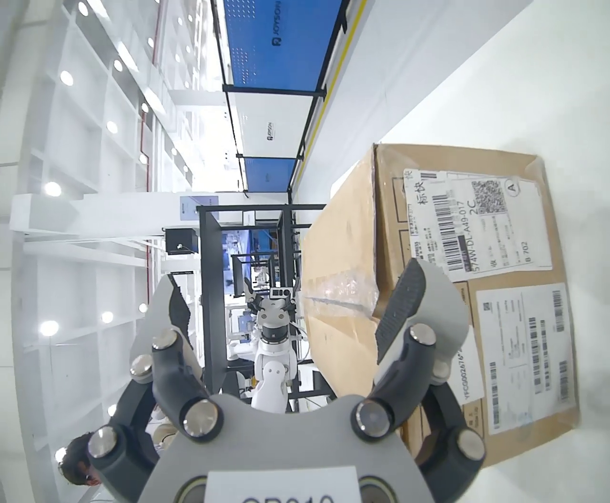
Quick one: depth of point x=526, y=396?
Approx. 16.9 centimeters.
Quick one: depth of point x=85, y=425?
Approx. 320.9 centimeters.
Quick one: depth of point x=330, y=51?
Approx. 206.7 centimeters.
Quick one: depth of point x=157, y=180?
Approx. 443.1 centimeters.
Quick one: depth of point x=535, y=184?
Approx. 18.4 centimeters.
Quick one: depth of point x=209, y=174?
Approx. 501.9 centimeters.
